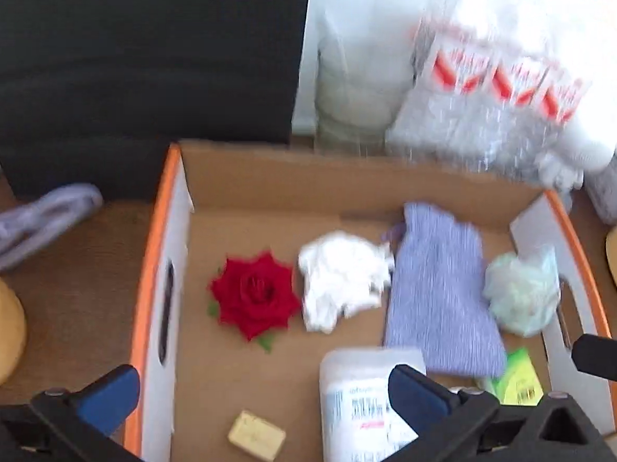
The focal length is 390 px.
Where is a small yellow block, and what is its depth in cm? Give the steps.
Location: (257, 436)
Endpoints: (232, 423), (281, 450)
Apparent size = √((281 − 232)² + (450 − 423)²) = 56 px
Real size ≈ 3.4 cm
Distance = focal length × real size ÷ apparent size = 390 × 3.4 ÷ 56 = 23.7 cm
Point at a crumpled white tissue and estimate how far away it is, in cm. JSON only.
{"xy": [341, 278], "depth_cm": 26.9}
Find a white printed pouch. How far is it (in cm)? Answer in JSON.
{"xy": [364, 414], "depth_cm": 20.4}
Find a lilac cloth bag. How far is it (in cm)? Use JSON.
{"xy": [443, 288], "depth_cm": 27.5}
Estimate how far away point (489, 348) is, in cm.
24.7
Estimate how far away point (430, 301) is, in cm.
27.1
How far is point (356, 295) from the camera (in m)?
0.267
